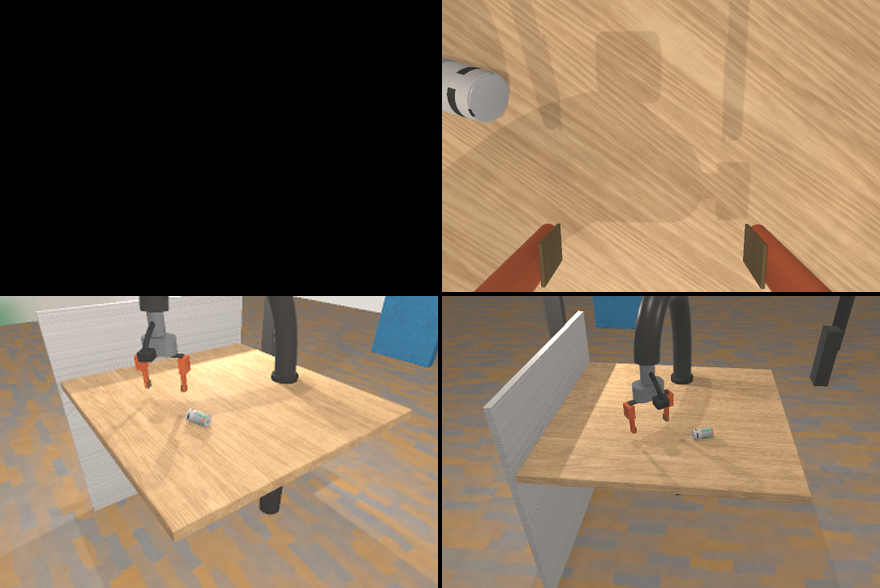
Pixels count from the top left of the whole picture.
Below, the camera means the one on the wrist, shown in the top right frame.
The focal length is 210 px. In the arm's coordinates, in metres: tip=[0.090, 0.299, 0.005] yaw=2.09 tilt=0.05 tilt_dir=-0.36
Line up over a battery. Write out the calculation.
Battery: pixel (447, 84)
Spot straight below the gripper: (654, 210)
Gap right in the image ≈ -0.116 m
Gap up in the image ≈ 0.089 m
Image right, in the arm's axes = (cos(yaw), sin(yaw)) = (cos(2.09), sin(2.09)) = (-0.496, 0.868)
Image up, in the arm's axes = (-sin(yaw), cos(yaw)) = (-0.868, -0.496)
Move = gap right × image right + gap up × image up = -0.116 × (-0.496, 0.868) + 0.089 × (-0.868, -0.496) = (-0.020, -0.145) m
Goal = tip + move = (0.090, 0.299) + (-0.020, -0.145) = (0.070, 0.154) m
Length of the move = √((-0.020)² + (-0.145)²) = 0.146 m
Lined up already (within 0.02 m)? 0.146 ≥ 0.02, so no
